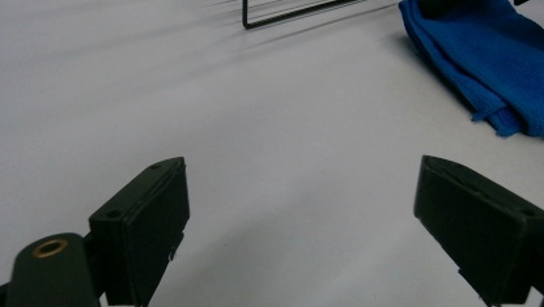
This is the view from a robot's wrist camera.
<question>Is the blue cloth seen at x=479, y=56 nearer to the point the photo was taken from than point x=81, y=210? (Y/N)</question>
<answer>N</answer>
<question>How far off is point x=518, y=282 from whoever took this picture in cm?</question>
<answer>About 6.6 cm</answer>
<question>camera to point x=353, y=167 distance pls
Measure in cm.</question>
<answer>About 17.3 cm</answer>
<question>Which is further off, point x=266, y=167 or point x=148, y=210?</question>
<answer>Point x=266, y=167</answer>
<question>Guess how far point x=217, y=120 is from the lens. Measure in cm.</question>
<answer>About 18.5 cm</answer>
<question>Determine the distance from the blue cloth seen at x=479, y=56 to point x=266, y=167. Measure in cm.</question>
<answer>About 22.1 cm</answer>
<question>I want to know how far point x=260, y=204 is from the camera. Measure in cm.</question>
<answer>About 15.2 cm</answer>
